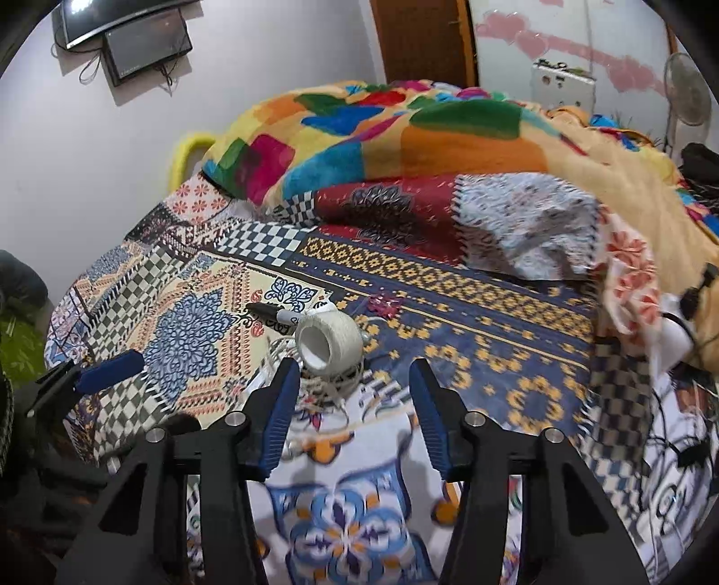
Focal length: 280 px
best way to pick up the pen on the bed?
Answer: Pinch it gently across the middle of its barrel and lift without snagging the nearby cord.
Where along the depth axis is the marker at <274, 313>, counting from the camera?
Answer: The depth is 231 millimetres.
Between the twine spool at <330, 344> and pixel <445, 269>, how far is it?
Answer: I get 131 millimetres.
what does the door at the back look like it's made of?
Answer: Brown wood
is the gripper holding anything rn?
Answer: No, its fingers are open with nothing held between them.
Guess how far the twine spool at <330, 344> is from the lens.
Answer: It's roughly 158 millimetres from the lens.
